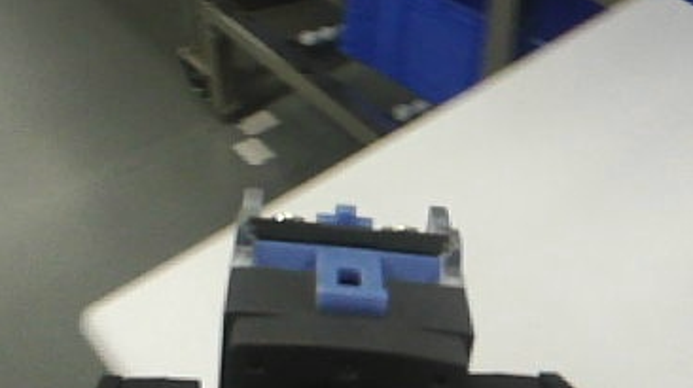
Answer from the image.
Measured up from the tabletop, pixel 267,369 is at 33 centimeters.
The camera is 42 centimeters above the tabletop.
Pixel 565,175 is 0 centimeters above the tabletop.
